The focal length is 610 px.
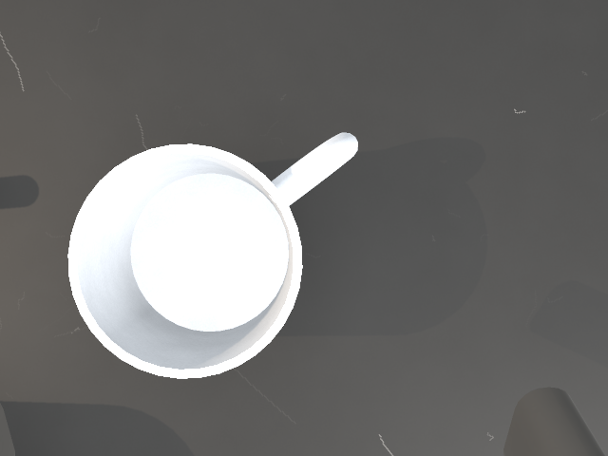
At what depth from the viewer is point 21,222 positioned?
0.892 feet

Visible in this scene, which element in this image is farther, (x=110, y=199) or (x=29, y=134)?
(x=29, y=134)

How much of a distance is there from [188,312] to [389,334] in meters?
0.09

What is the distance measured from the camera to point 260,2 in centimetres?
27.7

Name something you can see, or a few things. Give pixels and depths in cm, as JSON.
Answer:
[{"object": "mug", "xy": [193, 256], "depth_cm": 27.1}]

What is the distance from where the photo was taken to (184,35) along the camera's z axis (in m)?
0.28

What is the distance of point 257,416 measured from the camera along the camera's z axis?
27.7 cm

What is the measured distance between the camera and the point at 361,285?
279mm

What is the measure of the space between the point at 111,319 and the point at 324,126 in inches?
5.05

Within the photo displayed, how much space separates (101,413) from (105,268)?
0.274 feet

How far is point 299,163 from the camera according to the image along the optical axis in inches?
8.27

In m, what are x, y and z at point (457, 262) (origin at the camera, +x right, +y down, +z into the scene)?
(0.070, 0.016, 0.281)

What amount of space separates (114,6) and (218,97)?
0.06m

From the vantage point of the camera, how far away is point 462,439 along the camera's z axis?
11.06 inches

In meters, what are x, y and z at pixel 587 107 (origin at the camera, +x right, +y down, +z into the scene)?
(0.128, -0.055, 0.284)

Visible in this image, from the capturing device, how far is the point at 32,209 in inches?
10.71

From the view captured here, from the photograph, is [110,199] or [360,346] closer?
[110,199]
